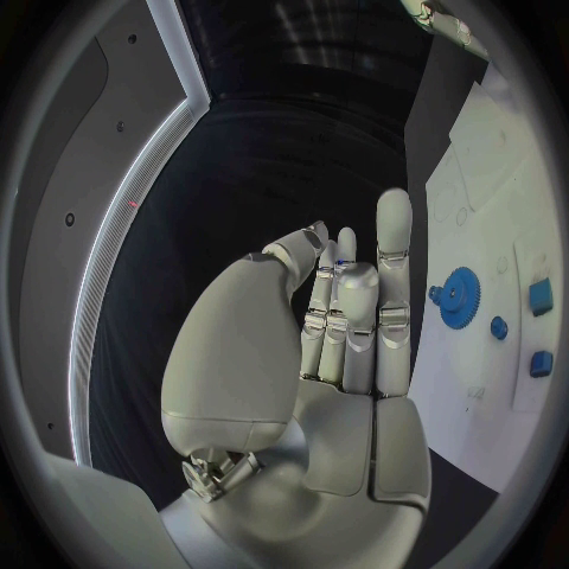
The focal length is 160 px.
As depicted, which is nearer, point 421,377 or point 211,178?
point 421,377

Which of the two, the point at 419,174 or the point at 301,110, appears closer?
the point at 419,174

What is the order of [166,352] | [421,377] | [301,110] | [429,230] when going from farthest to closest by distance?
[301,110] → [166,352] → [429,230] → [421,377]

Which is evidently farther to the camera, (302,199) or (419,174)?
(302,199)

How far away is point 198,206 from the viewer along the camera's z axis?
0.740 m

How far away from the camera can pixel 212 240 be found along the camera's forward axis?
2.240ft

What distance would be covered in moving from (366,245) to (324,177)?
12.62 inches

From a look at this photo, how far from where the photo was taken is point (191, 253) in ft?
2.258

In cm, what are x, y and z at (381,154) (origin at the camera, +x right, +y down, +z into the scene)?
(49.8, -55.6, 66.5)

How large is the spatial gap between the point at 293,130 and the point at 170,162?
36.34 inches

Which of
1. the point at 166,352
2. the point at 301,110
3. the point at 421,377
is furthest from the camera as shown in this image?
the point at 301,110

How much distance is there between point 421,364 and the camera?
177 mm

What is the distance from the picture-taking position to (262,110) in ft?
2.788

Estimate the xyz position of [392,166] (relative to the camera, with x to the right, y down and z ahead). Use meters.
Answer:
(0.548, -0.494, 0.644)

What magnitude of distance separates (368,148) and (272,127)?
561 millimetres

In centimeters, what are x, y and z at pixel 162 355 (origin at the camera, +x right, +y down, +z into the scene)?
(-59.5, 26.7, 61.5)

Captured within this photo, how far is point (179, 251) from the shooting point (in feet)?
2.303

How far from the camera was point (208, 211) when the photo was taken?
72.2 cm

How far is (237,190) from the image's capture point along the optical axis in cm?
72.0

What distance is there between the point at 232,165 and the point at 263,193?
0.277 m

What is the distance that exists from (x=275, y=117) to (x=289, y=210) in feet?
2.028

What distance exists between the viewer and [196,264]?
0.671 meters

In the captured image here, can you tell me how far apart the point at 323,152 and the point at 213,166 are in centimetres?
61.3
